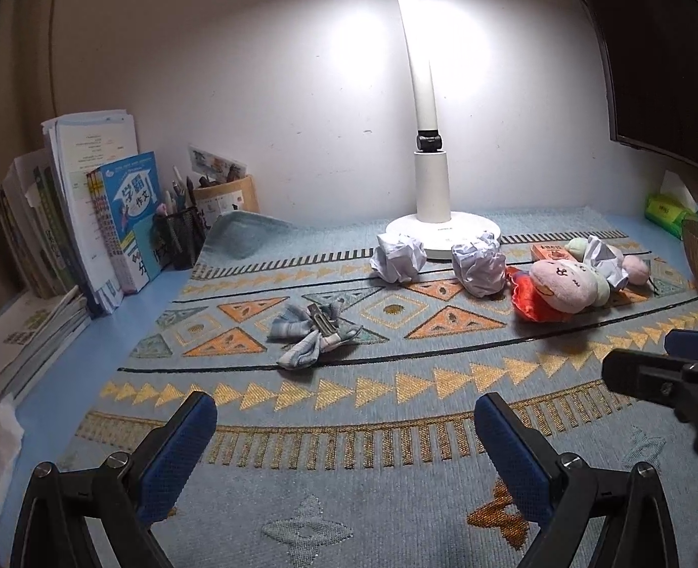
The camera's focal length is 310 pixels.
What depth does the camera see point column 326, row 158 at? [cm] Round it. Say it as you would aloud.

forty-five centimetres

Which is at less depth: point column 124, row 115 or the striped cloth hair bow at pixel column 313, row 329?

the striped cloth hair bow at pixel column 313, row 329

quick check: point column 162, row 464 or the patterned blue woven mat at pixel column 397, row 524 closer to cam?

point column 162, row 464

Which one is more in the foreground, point column 439, row 555 or point column 242, row 436?

point column 439, row 555

What's the z-distance of point column 147, row 313 from the camera? [cm] Round it. Say it as you would aloud.

thirty-three centimetres

What's the distance from my viewpoint to point column 216, row 285? [cm] Round it. Say it as you would aloud.

thirty-seven centimetres

